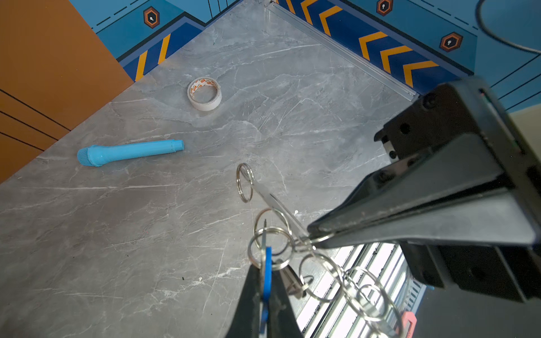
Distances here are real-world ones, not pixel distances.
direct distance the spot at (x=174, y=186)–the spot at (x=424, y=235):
482 mm
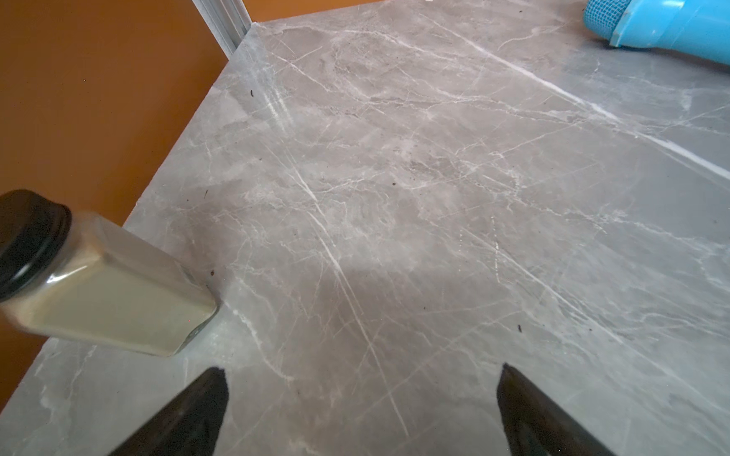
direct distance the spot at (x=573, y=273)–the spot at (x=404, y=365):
102 mm
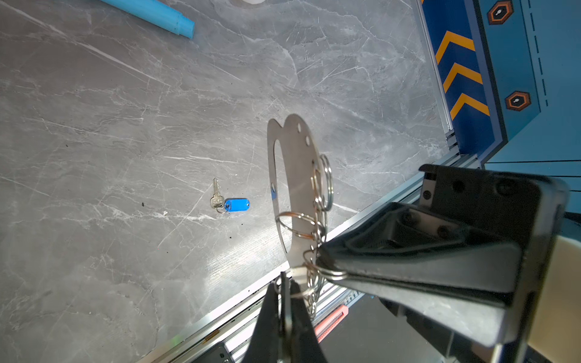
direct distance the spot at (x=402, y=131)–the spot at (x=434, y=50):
295 mm
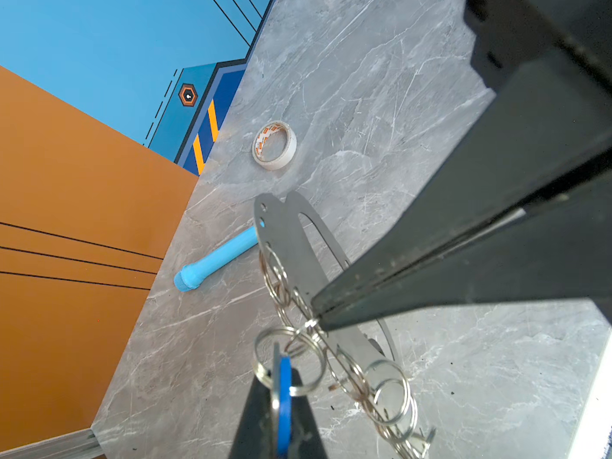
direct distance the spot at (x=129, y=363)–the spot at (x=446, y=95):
800 mm
